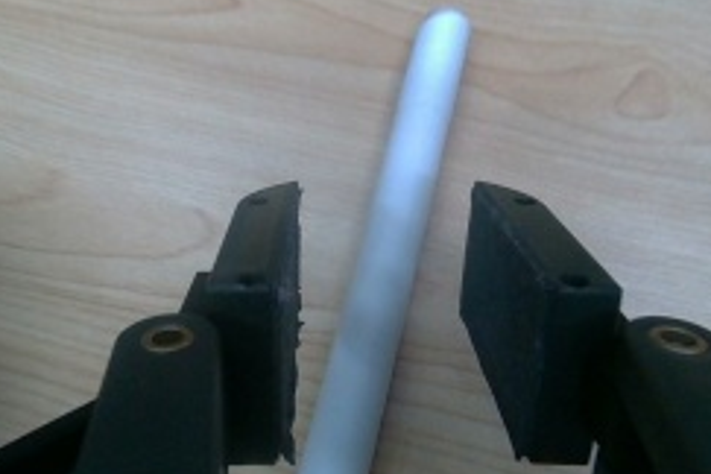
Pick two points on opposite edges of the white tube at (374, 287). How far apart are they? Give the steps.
Physical size ≈ 1.2 cm
Endpoints: (352, 281), (408, 296)
Size in the image = √((408 − 352)² + (296 − 281)²) = 58 px
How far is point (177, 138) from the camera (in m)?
0.156
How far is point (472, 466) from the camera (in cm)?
12.2
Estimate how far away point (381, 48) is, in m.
0.161
